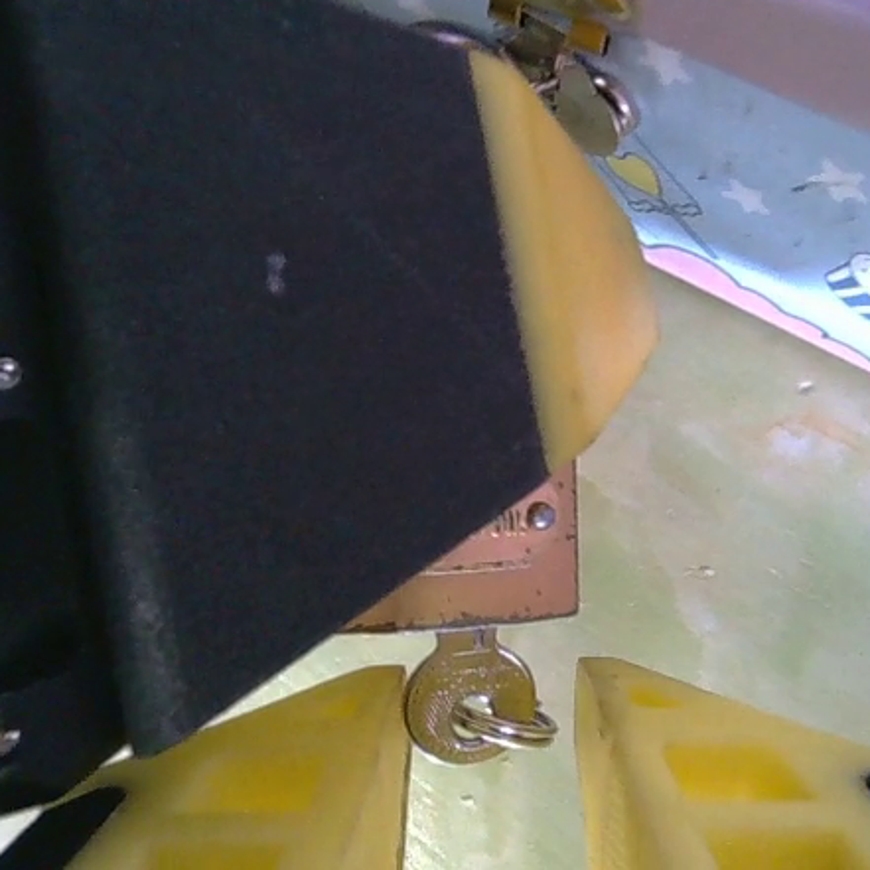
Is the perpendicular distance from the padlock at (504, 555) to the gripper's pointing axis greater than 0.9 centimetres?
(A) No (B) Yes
B
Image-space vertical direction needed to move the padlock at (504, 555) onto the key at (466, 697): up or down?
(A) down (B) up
A
